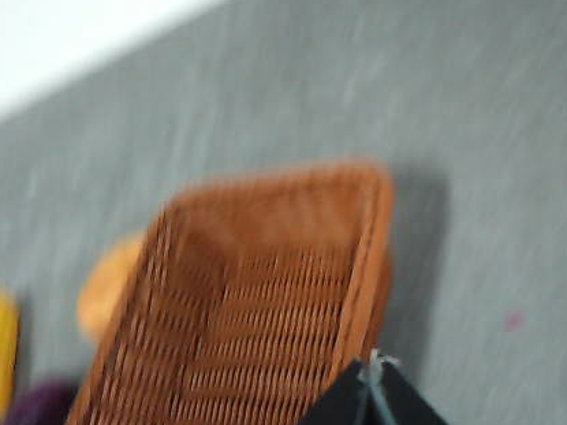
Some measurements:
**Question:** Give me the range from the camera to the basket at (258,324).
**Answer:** approximately 40.0 centimetres

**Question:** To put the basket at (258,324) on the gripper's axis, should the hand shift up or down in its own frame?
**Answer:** down

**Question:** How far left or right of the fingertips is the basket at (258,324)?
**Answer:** 7.6 centimetres left

